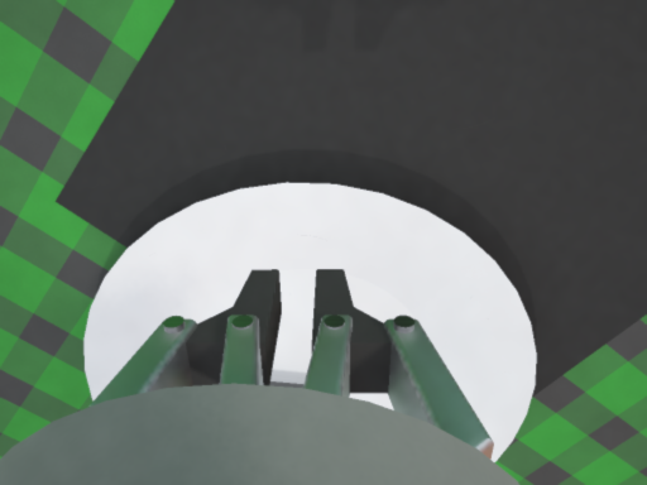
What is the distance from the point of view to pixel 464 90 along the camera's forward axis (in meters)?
0.209

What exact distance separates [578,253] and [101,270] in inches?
9.66

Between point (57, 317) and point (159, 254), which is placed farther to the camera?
point (57, 317)

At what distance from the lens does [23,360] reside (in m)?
0.286

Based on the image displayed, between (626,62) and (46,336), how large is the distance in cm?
32.1

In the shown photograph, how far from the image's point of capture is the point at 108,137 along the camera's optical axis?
8.75 inches

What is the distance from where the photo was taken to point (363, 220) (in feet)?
0.727

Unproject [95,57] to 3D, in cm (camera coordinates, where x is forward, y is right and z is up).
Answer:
(20.8, -9.8, 7.9)

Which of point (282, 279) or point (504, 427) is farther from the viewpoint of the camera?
point (504, 427)

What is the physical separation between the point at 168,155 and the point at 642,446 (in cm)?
33.0

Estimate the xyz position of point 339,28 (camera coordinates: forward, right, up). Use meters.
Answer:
(0.199, 0.006, 0.088)

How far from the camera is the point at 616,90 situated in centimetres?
20.7

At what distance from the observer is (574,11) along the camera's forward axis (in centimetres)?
19.4

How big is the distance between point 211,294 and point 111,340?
5.8cm

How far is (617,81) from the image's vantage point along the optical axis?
20.6cm

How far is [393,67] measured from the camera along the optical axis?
8.09 inches

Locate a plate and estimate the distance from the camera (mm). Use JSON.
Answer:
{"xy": [307, 238], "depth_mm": 231}
